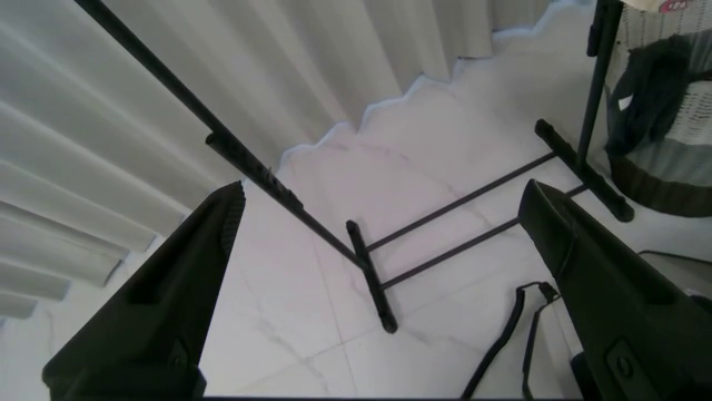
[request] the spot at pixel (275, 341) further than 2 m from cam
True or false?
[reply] False.
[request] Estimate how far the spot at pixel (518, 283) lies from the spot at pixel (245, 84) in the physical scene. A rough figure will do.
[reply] 1.1 m.
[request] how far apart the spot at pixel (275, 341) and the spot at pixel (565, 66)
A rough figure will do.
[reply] 1.4 m.
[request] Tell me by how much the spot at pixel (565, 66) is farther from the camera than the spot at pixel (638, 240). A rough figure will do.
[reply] 0.3 m.
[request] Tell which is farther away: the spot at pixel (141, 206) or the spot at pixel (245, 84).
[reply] The spot at pixel (141, 206).
